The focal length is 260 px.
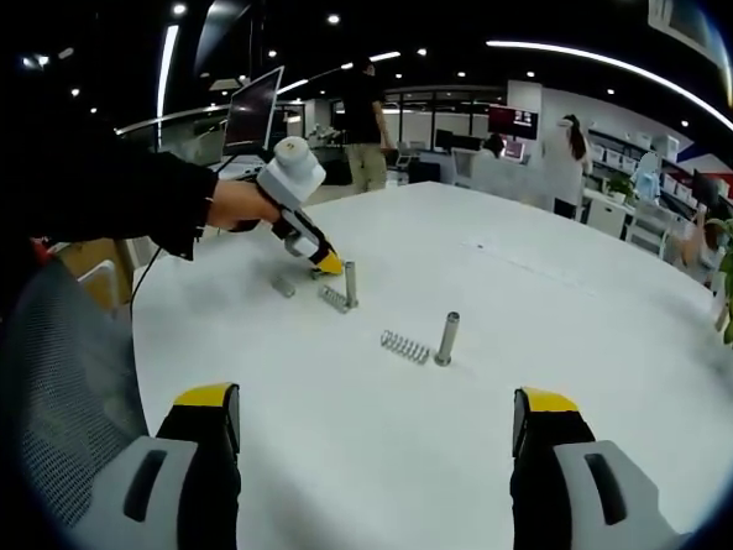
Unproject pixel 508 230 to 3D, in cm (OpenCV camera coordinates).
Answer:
(36.0, -11.4, 59.0)

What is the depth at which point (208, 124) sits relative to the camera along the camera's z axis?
448.5 centimetres

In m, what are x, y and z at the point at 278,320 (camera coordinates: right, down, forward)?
(-0.106, 0.055, 0.300)

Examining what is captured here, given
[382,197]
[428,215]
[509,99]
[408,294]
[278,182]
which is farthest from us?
[509,99]

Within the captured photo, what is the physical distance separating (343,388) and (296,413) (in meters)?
0.05

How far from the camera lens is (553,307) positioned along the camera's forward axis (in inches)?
12.26

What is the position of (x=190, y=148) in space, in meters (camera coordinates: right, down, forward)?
(-3.889, -2.785, 4.338)

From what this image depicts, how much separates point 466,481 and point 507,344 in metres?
0.17

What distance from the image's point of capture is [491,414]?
0.18 m

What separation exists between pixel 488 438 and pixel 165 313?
1.395 ft

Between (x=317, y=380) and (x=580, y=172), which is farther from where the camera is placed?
(x=580, y=172)

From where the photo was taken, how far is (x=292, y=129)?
534.2 cm

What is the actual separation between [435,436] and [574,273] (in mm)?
438

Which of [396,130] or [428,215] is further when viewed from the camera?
[396,130]

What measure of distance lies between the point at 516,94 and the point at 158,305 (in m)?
6.40

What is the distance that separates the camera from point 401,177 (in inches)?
190.79

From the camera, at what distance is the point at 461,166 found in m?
2.48

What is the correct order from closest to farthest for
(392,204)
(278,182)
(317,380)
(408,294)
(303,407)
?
1. (303,407)
2. (317,380)
3. (278,182)
4. (408,294)
5. (392,204)

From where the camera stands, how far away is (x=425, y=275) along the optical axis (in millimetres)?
393

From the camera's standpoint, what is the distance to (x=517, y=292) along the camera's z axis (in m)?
0.35

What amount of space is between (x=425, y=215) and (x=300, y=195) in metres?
0.45

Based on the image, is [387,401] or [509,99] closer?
[387,401]

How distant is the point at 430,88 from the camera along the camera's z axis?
480.8cm
